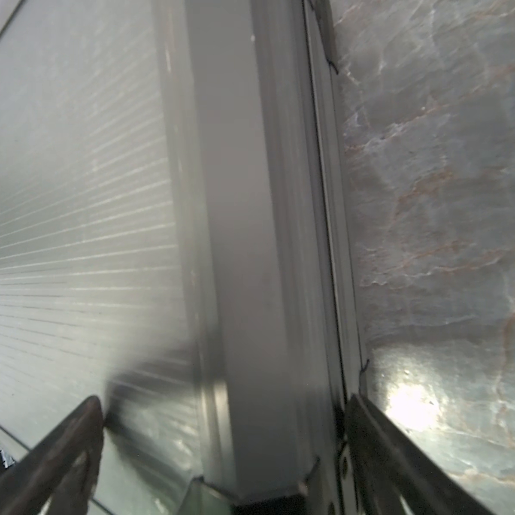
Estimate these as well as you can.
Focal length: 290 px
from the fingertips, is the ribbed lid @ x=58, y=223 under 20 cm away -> yes
